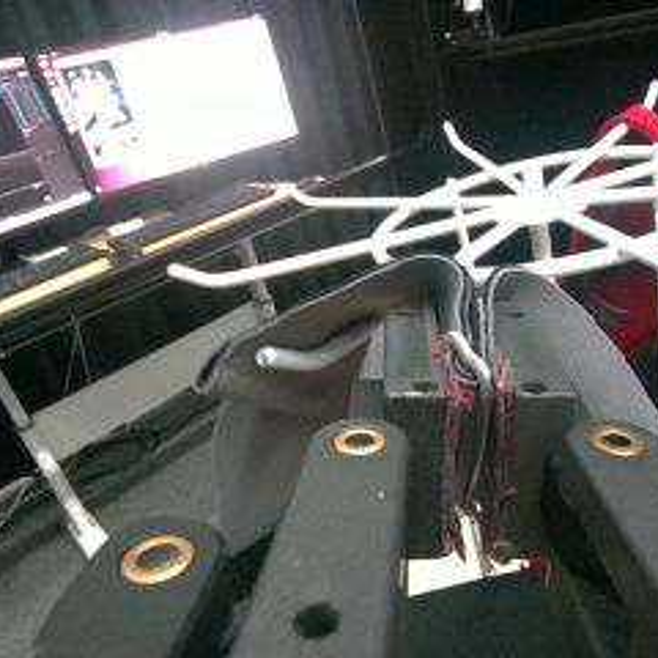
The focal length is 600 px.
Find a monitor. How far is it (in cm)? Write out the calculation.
Pixel: (168, 100)
Endpoints: (66, 126), (279, 64)
Span in pixels = sqrt((279 - 66)^2 + (126 - 64)^2) = 222 px
Actual span: about 61.1 cm
Depth = focal length * actual span / span in pixels = 600 * 61.1 / 222 = 165.1 cm
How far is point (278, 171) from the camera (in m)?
2.413
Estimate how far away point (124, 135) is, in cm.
153.6
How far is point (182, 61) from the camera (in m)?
1.583
